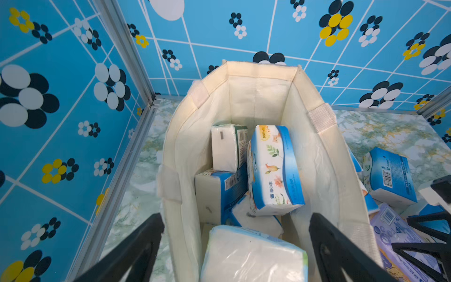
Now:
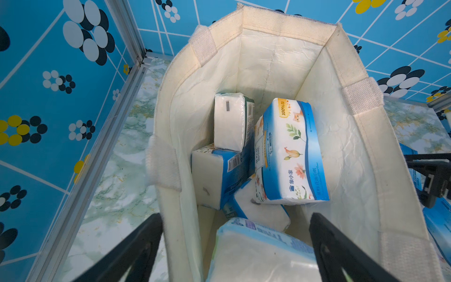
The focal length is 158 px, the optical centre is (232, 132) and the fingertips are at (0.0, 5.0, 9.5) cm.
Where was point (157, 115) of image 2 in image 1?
[165, 149]
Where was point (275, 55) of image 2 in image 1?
[257, 91]
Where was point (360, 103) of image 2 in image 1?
[321, 123]
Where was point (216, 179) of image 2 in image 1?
[215, 198]
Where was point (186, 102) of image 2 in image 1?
[187, 136]
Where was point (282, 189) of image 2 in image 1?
[264, 197]
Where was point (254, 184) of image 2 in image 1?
[248, 199]
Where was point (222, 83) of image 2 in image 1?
[216, 117]
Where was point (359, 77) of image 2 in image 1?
[318, 104]
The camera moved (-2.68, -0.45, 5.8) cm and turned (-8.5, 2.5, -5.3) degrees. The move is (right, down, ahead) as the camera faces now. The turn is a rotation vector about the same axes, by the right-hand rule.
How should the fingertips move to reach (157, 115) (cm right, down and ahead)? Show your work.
Same point in image 1: (165, 149)
Lens distortion: small
Without the rotation = (165, 149) rotated by (8.5, -2.5, 5.3) degrees = (157, 119)
Parallax in y = 119 - 115 = 4 px, too small to triangulate
Depth by eye ≈ 12.6 cm
Right of the camera = (x - centre x) × depth / focal length = (157 - 232) × 12.6 / 158 = -6.0 cm
Down from the camera = (y - centre y) × depth / focal length = (115 - 132) × 12.6 / 158 = -1.4 cm
Offset = (right, down, depth) - fingertips = (-6.0, -1.4, 12.6) - (0.0, 5.0, 9.5) = (-6.0, -6.4, 3.1) cm
If I closed now, would that point be between the fingertips? no
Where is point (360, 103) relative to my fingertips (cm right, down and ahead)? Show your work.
Same point in image 1: (321, 123)
Lens distortion: small
Without the rotation = (321, 123) rotated by (8.5, -2.5, 5.3) degrees = (315, 108)
Parallax in x = 315 - 360 = -45 px
Pixels from centre = 315 - 232 = 83 px
Depth = (focal length × move right - pixels from centre × move ahead) / parallax = (158 × (-2.68) - 83 × 5.8) / (-45) = (-423.44 - 481.4) / (-45) = -904.84 / (-45) = 20.1 cm
Right of the camera ≈ 16.2 cm
Down from the camera ≈ -3.4 cm
Offset = (right, down, depth) - fingertips = (16.2, -3.4, 20.1) - (0.0, 5.0, 9.5) = (16.2, -8.4, 10.6) cm
If I closed now, would that point be between the fingertips? no
